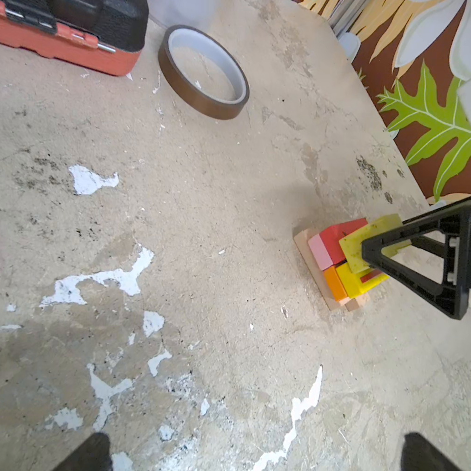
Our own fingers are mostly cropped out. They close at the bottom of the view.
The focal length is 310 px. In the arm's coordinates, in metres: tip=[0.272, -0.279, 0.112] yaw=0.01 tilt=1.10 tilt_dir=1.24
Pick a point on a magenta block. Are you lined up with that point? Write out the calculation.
Magenta block: at (321, 256)
Spot straight below the gripper: (147, 465)
Gap right in the picture ≈ 0.125 m
Gap up in the picture ≈ 0.153 m
Picture right, in the arm's axes = (cos(yaw), sin(yaw)) = (cos(0.01), sin(0.01)) = (1.000, 0.010)
Picture up, in the arm's axes = (-sin(yaw), cos(yaw)) = (-0.010, 1.000)
Move = gap right × picture right + gap up × picture up = 0.125 × (1.000, 0.010) + 0.153 × (-0.010, 1.000) = (0.123, 0.154) m
New position = tip + move = (0.272, -0.279) + (0.123, 0.154) = (0.395, -0.125) m
Length of the move = √(0.123² + 0.154²) = 0.197 m
Lined up (within 0.02 m)? 0.197 ≥ 0.02, so no
